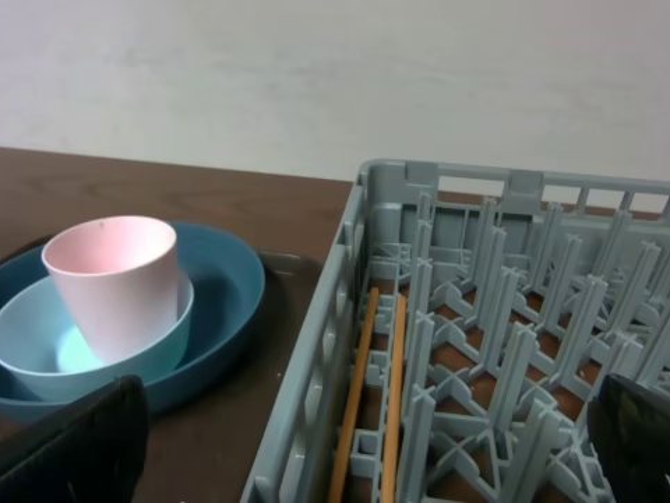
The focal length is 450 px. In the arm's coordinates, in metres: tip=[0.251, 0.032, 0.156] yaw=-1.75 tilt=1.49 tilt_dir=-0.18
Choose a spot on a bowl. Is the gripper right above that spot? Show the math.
Bowl: at (39, 348)
Going straight down, the gripper lands: below the picture
Gap right in the picture: about -0.210 m
Gap up in the picture: about 0.156 m
Picture right, in the arm's axes = (cos(yaw), sin(yaw)) = (cos(-1.75), sin(-1.75)) = (-0.178, -0.984)
Picture up, in the arm's axes = (-sin(yaw), cos(yaw)) = (0.984, -0.178)
Move = gap right * picture right + gap up * picture up = -0.210 * (-0.178, -0.984) + 0.156 * (0.984, -0.178) = (0.191, 0.179) m
New position = tip + move = (0.251, 0.032) + (0.191, 0.179) = (0.442, 0.211) m
Distance to move = sqrt(0.191^2 + 0.179^2) = 0.262 m
Lined up (within 0.02 m)? 0.262 >= 0.02, so no
